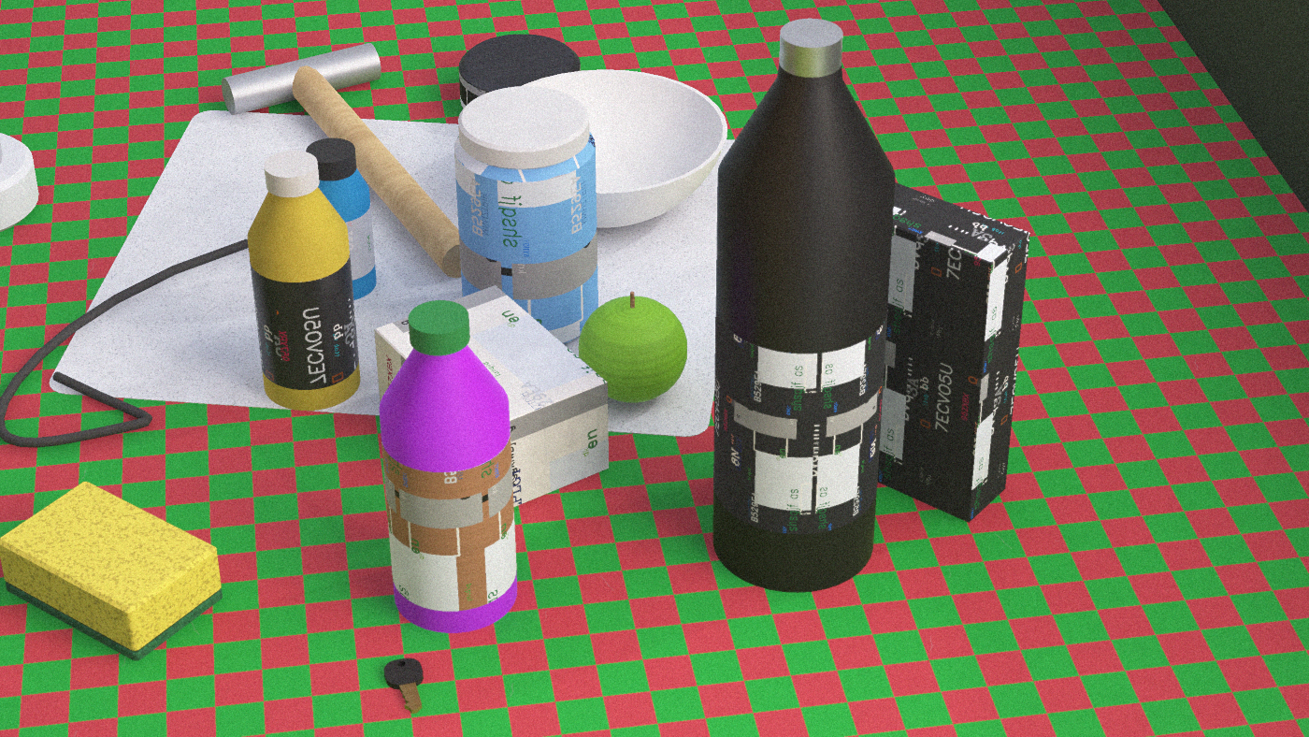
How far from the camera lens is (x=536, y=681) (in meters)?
1.296

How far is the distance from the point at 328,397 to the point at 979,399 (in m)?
0.389

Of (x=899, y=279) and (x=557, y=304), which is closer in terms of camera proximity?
(x=899, y=279)

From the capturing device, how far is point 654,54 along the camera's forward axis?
1.849m

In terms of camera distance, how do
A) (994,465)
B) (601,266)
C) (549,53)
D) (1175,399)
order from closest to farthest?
1. (994,465)
2. (1175,399)
3. (601,266)
4. (549,53)

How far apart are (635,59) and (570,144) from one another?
39.0 centimetres

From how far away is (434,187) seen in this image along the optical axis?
169.5cm

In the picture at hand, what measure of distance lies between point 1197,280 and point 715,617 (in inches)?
17.68

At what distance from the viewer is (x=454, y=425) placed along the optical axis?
1255mm

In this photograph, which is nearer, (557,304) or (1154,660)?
(1154,660)

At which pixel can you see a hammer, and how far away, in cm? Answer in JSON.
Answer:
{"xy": [344, 122], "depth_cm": 171.7}

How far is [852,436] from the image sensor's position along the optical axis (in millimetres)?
1303

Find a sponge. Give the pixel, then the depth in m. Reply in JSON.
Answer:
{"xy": [110, 570], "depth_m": 1.314}

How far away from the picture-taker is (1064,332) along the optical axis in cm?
155.3

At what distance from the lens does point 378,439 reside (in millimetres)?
1466

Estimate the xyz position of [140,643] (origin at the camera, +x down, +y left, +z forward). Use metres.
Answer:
(0.141, 0.264, 1.304)

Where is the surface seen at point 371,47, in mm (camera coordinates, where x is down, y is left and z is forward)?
(-229, 201, 1803)

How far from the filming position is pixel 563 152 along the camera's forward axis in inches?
57.67

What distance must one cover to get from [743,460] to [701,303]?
27.9cm
